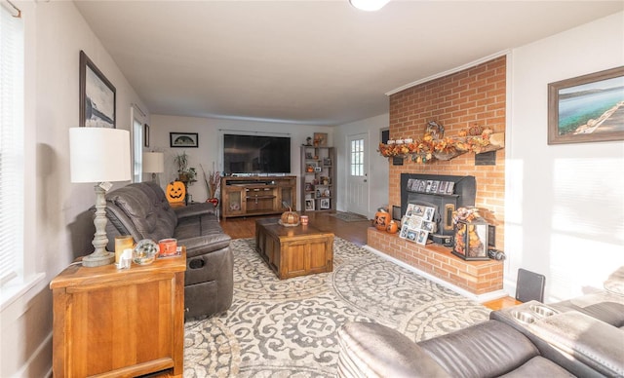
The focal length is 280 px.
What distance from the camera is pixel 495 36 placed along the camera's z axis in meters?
2.30

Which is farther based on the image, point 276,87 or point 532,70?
point 276,87

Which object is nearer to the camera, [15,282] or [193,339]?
[15,282]

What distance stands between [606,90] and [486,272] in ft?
5.32

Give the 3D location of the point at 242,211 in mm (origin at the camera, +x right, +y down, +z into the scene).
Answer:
(-1534, 504, 6230)

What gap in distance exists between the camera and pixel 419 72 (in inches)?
125

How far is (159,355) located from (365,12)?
7.92 ft

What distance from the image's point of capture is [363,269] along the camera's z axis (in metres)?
3.13

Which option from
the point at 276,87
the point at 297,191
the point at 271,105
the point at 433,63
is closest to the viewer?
the point at 433,63

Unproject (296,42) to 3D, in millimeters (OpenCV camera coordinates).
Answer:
(-129, -1249, 2410)

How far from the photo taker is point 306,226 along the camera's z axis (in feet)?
10.7

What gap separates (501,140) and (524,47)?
0.82 meters

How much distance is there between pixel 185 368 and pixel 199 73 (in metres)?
2.92

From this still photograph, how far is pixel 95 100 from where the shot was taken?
7.43ft

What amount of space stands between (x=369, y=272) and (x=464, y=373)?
2.10 m

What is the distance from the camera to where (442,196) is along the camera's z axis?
3.18m

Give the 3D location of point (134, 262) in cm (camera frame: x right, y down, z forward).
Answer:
(-91, 38, 145)

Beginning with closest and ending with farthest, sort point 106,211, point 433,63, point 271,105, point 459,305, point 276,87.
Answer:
point 106,211 → point 459,305 → point 433,63 → point 276,87 → point 271,105

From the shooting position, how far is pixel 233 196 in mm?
6250

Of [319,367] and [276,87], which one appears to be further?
[276,87]

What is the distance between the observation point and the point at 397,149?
370 cm

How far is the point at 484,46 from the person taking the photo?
248 cm

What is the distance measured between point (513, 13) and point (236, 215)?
18.0ft
